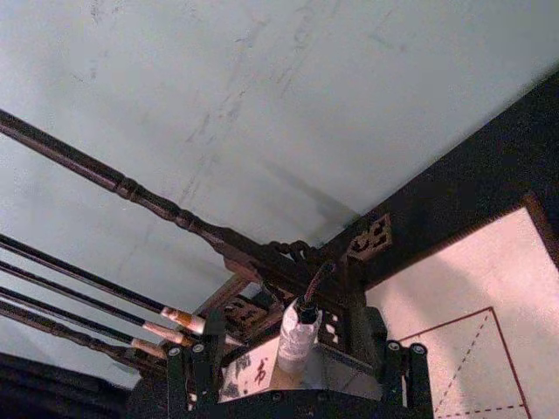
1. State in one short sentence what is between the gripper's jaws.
A whitish, bottle-like object with a dark loop at its top appears to be between the jaws.
2. When you look at this photo, can you tell me which of the two, the spot at pixel (211, 38) or the spot at (297, 335), is positioned farther away from the camera that took it?
spot at pixel (211, 38)
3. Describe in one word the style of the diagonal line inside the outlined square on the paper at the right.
Dashed
4. How far is the spot at pixel (460, 151) from where the picture was taken? I need it in metres. Leave out the unit.
0.28
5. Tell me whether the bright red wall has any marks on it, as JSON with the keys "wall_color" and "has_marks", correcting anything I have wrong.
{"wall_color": "pale blue-grey, not bright red", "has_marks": true}
6. I need to know which of the spot at pixel (111, 320) and the spot at pixel (31, 20) is farther from the camera.
spot at pixel (111, 320)
